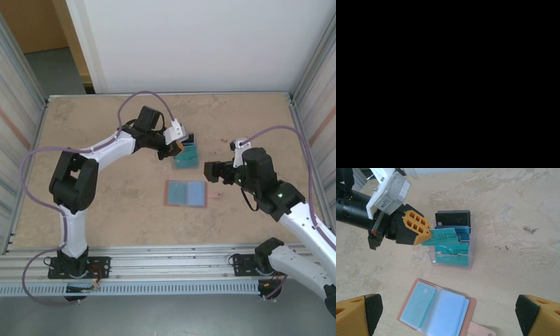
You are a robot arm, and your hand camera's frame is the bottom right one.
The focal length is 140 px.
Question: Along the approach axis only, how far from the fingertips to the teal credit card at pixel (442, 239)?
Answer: 20.0 cm

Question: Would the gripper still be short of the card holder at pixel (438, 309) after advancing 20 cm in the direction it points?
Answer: No

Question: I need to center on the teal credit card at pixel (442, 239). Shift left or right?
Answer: Left

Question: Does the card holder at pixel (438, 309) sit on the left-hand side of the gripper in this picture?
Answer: Yes

